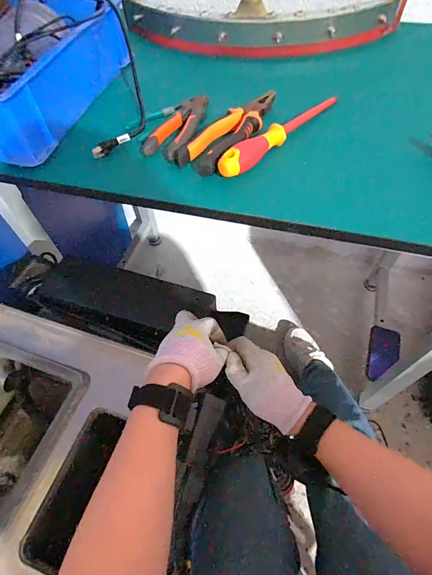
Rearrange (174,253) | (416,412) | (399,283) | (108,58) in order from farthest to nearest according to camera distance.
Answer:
(174,253)
(399,283)
(416,412)
(108,58)

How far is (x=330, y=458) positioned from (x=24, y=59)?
2.014 ft

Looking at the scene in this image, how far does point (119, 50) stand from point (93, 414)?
0.591 meters

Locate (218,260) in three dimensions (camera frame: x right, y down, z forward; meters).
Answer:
(0.009, -0.109, 1.316)

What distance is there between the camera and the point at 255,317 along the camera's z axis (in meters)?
1.135

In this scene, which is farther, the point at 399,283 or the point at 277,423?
the point at 399,283

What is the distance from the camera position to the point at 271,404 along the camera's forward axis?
398 mm

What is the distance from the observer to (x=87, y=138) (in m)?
0.498

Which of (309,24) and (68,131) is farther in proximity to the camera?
(309,24)

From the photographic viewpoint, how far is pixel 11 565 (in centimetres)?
32.4

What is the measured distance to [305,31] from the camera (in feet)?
1.854

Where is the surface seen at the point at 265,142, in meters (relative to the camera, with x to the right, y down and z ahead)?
(0.063, -0.186, 0.424)

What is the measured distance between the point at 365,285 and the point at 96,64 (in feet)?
3.334

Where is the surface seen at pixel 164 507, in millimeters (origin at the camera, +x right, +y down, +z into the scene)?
(-43, 183, 274)

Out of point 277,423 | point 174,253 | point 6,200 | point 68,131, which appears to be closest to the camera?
point 277,423

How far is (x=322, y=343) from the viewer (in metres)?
1.086

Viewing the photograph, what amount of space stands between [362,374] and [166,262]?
30.01 inches

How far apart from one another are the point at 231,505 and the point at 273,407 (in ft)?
0.655

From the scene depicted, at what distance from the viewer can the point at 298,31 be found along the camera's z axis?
22.15 inches

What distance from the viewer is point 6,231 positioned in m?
0.690

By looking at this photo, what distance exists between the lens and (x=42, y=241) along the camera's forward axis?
725 mm

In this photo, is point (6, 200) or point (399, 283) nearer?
point (6, 200)

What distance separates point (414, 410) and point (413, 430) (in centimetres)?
5.3
